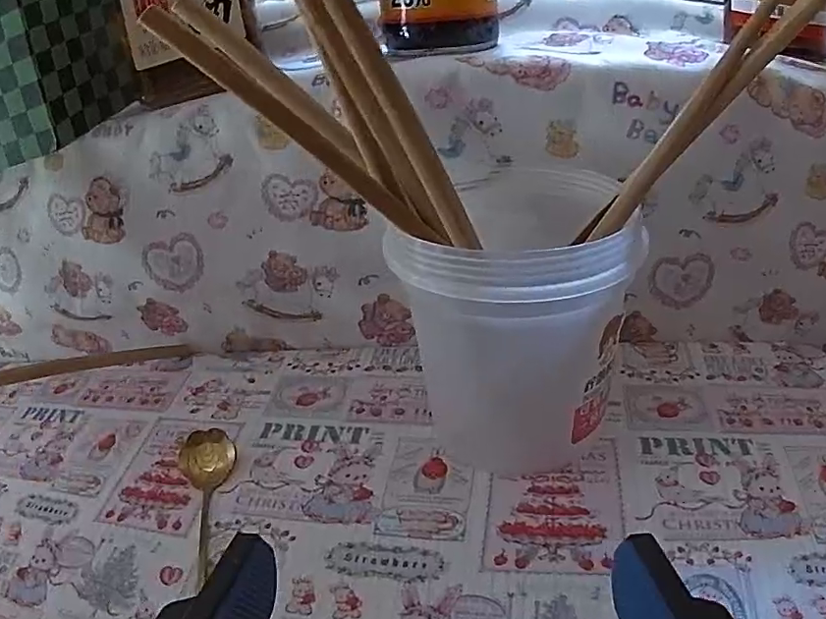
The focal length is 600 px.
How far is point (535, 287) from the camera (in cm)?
18.3
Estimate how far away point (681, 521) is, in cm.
21.9
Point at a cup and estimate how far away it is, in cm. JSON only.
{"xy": [519, 319], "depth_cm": 19.1}
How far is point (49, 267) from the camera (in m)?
0.30
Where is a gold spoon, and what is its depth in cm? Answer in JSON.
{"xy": [207, 457], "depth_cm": 25.7}
